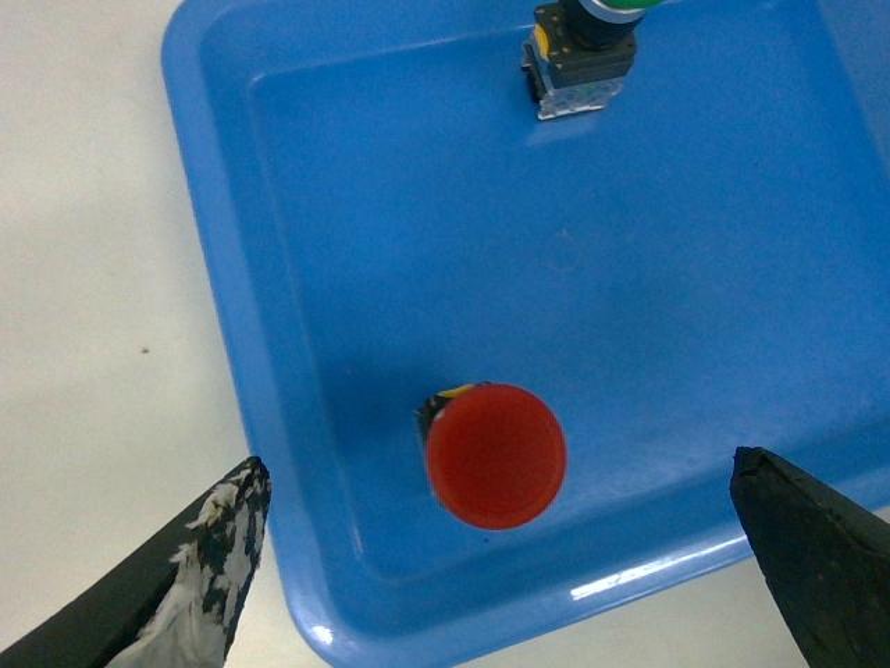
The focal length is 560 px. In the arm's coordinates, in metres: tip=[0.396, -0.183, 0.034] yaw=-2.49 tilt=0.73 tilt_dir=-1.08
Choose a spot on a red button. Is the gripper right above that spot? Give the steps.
Red button: pixel (494, 454)
Going straight down, the gripper lands at: (467, 471)
Offset right in the picture ~ 0.007 m
Offset up in the picture ~ 0.004 m
Picture right, in the arm's axes = (cos(yaw), sin(yaw)) = (cos(-2.49), sin(-2.49)) = (-0.795, -0.606)
Picture up, in the arm's axes = (-sin(yaw), cos(yaw)) = (0.606, -0.795)
Move = offset right * picture right + offset up * picture up = 0.007 * (-0.795, -0.606) + 0.004 * (0.606, -0.795) = (-0.003, -0.007) m
New position = tip + move = (0.396, -0.183) + (-0.003, -0.007) = (0.393, -0.190) m
Length of the move = sqrt((-0.003)**2 + (-0.007)**2) = 0.008 m
Lined up (within 0.02 m)? 0.008 < 0.02, so yes
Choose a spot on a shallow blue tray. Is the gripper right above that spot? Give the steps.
Shallow blue tray: pixel (264, 419)
Going straight down, the gripper lands at: (467, 471)
Offset right in the picture ~ -0.062 m
Offset up in the picture ~ 0.018 m
Picture right, in the arm's axes = (cos(yaw), sin(yaw)) = (cos(-2.49), sin(-2.49)) = (-0.795, -0.606)
Picture up, in the arm's axes = (-sin(yaw), cos(yaw)) = (0.606, -0.795)
Move = offset right * picture right + offset up * picture up = -0.062 * (-0.795, -0.606) + 0.018 * (0.606, -0.795) = (0.060, 0.023) m
New position = tip + move = (0.396, -0.183) + (0.060, 0.023) = (0.456, -0.160) m
Length of the move = sqrt(0.060**2 + 0.023**2) = 0.064 m
Lined up (within 0.02 m)? 0.064 >= 0.02, so no
